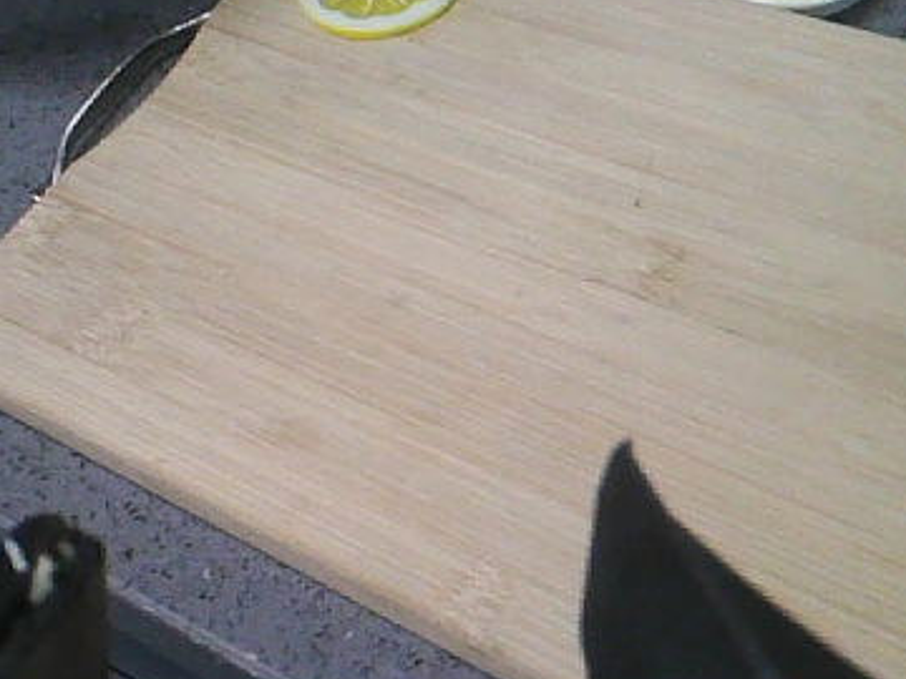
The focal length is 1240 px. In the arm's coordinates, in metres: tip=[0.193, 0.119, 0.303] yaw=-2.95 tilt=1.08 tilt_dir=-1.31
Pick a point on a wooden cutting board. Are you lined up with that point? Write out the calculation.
Wooden cutting board: at (361, 298)
Spot straight below the gripper: below the picture
Gap right in the picture ≈ -0.012 m
Gap up in the picture ≈ 0.173 m
Picture right, in the arm's axes = (cos(yaw), sin(yaw)) = (cos(-2.95), sin(-2.95)) = (-0.982, -0.190)
Picture up, in the arm's axes = (-sin(yaw), cos(yaw)) = (0.190, -0.982)
Move = gap right · picture right + gap up · picture up = -0.012 · (-0.982, -0.190) + 0.173 · (0.190, -0.982) = (0.045, -0.168) m
New position = tip + move = (0.193, 0.119) + (0.045, -0.168) = (0.238, -0.049) m
Distance to move = √(0.045² + (-0.168)²) = 0.174 m
Lined up (within 0.02 m)? 0.174 ≥ 0.02, so no
